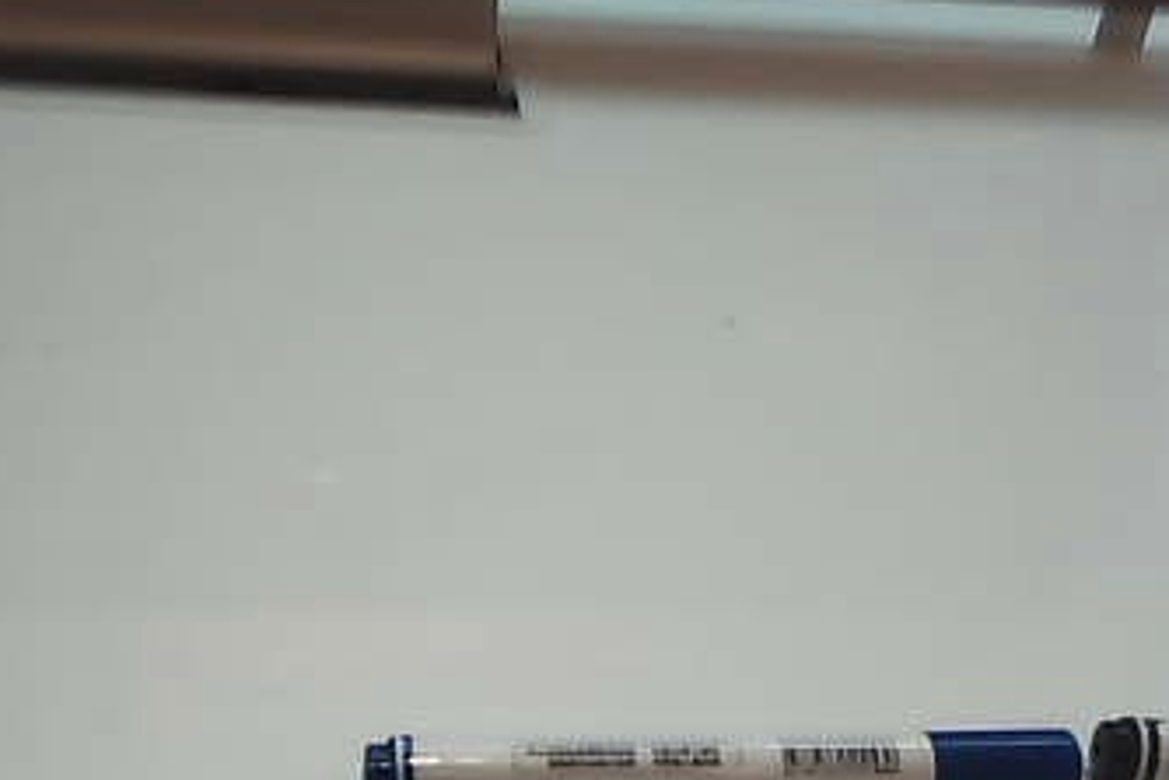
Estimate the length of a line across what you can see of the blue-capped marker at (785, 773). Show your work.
True size ≈ 14.5 cm
Edge pixels: (362, 778), (1083, 770)
Size in pixels = sqrt((1083 - 362)^2 + (778 - 770)^2) = 721 px
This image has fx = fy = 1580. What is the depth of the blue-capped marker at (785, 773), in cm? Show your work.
Depth = focal length * true size / size in pixels = 1580 * 14.5 / 721 = 31.8 cm
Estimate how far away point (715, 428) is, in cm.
44.7
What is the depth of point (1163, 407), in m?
0.481
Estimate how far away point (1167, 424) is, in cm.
47.2
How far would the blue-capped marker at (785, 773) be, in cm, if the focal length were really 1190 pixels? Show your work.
Depth = focal length * true size / size in pixels = 1190 * 14.5 / 721 = 23.9 cm
